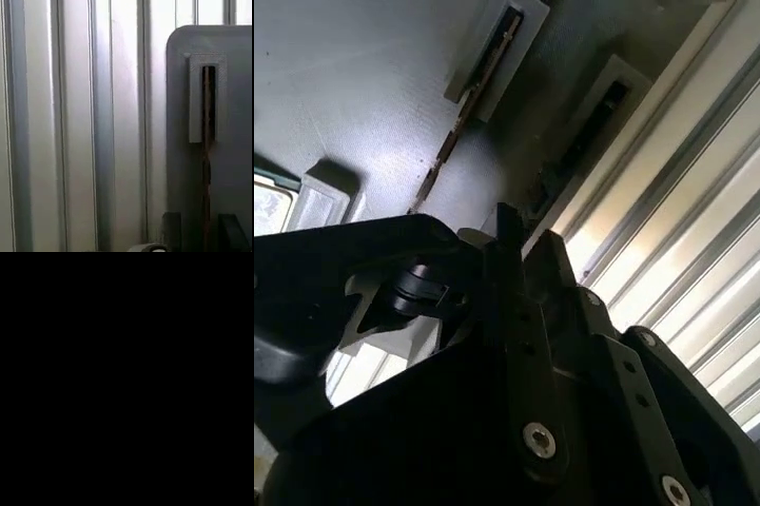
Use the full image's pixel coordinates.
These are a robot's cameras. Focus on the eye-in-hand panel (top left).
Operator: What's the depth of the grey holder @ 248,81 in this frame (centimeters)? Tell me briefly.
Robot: Seen from the camera, the grey holder @ 248,81 lies at a depth of 15.9 cm.
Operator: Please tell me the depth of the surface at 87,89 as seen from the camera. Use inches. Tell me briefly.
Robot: The surface at 87,89 lies at roughly 7.0 in from the camera.
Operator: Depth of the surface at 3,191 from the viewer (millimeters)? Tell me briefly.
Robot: The surface at 3,191 lies at roughly 186 mm from the camera.
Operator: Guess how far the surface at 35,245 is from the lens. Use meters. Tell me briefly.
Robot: The distance from the camera to the surface at 35,245 is 0.187 m.
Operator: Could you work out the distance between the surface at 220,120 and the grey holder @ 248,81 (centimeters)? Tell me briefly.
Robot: The estimated distance from the grey holder @ 248,81 to the surface at 220,120 is 2.4 cm.
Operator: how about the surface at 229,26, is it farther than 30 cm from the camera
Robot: no
